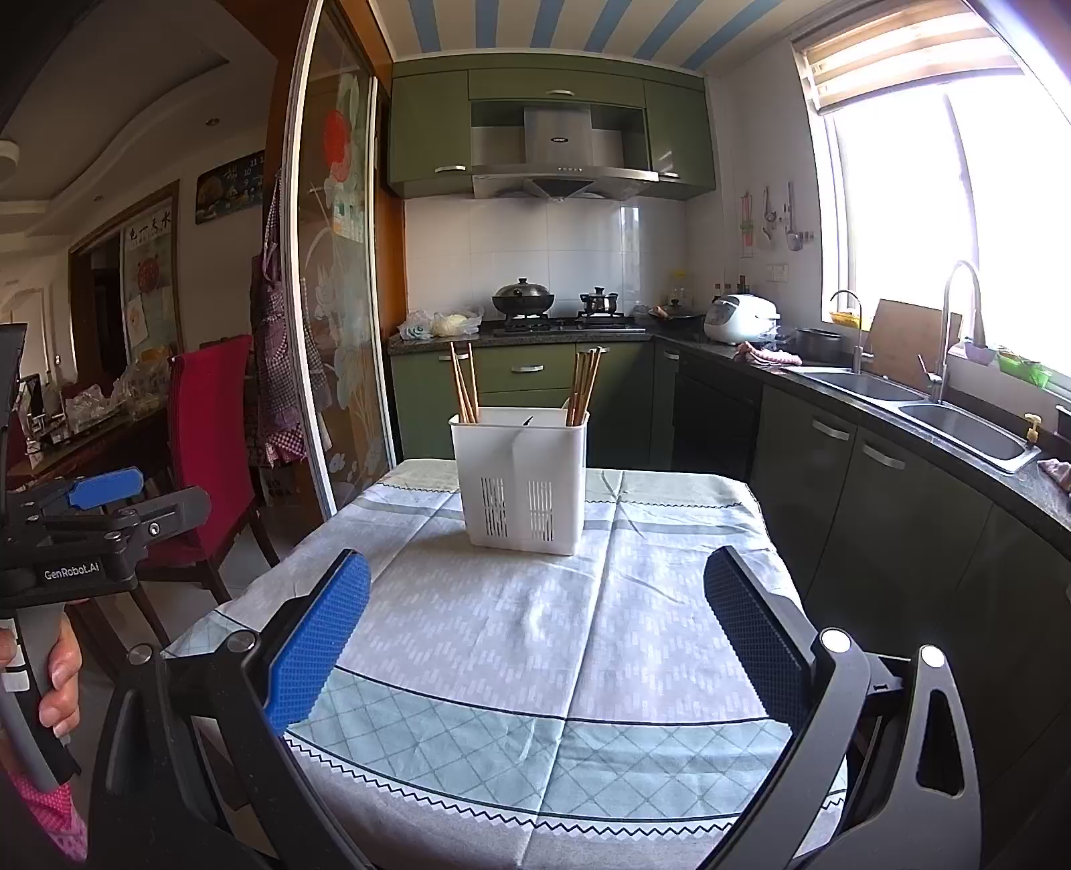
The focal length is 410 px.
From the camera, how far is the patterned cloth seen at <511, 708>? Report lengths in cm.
around 27.1 cm
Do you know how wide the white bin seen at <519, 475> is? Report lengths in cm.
around 13.9 cm
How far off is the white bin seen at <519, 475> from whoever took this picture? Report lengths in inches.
around 17.1 in
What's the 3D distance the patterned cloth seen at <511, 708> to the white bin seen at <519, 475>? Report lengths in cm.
around 23.6 cm
